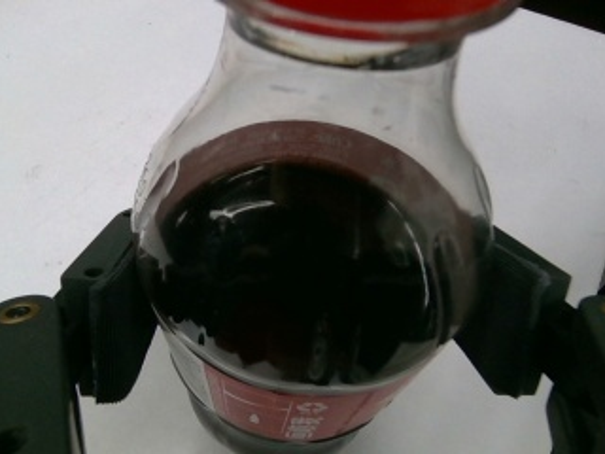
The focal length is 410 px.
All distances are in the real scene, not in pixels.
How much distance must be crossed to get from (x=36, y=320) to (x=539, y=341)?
0.09 metres

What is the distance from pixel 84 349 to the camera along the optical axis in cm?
7.3

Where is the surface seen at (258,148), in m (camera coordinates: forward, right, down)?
(0.067, -0.007, -0.013)

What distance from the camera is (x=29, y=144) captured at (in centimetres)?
23.0

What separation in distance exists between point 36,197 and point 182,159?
18.4 centimetres

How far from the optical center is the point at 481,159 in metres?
0.27

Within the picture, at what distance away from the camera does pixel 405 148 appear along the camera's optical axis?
0.225 ft

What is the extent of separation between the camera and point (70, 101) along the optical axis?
255 millimetres

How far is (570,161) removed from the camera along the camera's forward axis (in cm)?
27.5

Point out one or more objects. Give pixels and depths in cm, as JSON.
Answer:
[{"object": "small cola bottle", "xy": [309, 275], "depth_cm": 6.6}]

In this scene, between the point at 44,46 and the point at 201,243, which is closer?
the point at 201,243

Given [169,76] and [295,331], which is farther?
[169,76]

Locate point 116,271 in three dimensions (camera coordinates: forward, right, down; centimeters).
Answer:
(7.5, -3.5, 0.8)

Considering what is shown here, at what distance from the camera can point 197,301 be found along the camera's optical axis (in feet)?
0.23

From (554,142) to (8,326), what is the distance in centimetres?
31.5

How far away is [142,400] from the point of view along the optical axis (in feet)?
0.53

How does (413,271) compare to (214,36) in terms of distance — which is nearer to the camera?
(413,271)

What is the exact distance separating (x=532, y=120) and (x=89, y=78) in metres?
0.31
